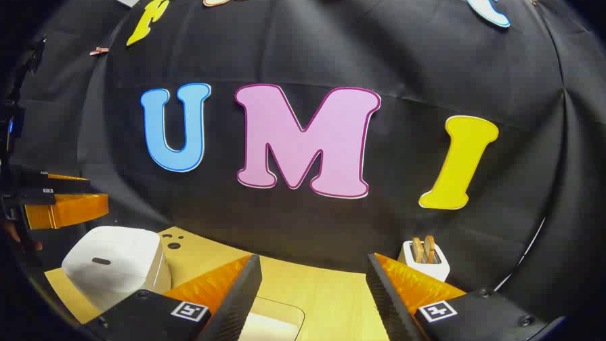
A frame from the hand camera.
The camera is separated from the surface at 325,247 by 25 inches.
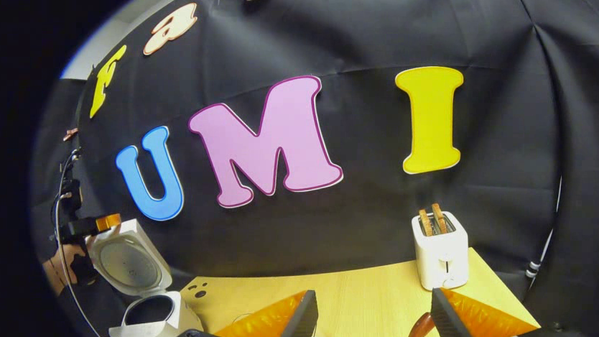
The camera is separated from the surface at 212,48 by 21 inches.
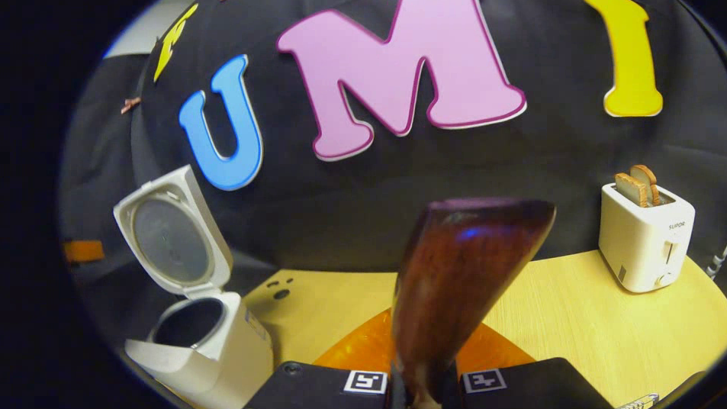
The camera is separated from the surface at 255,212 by 23 inches.
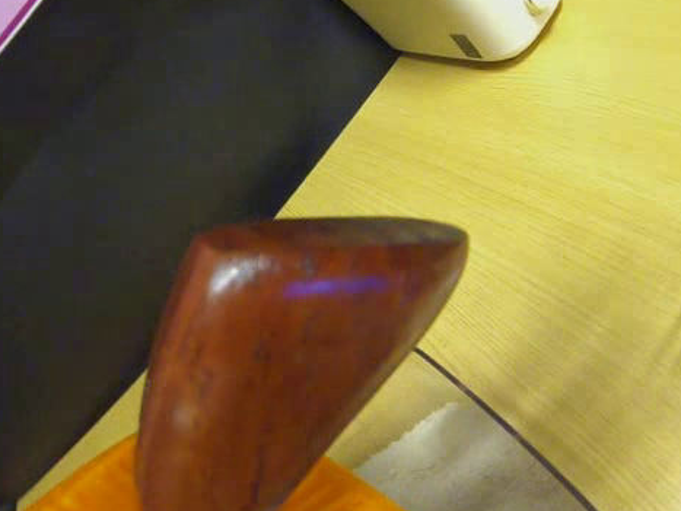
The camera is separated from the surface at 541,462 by 8 inches.
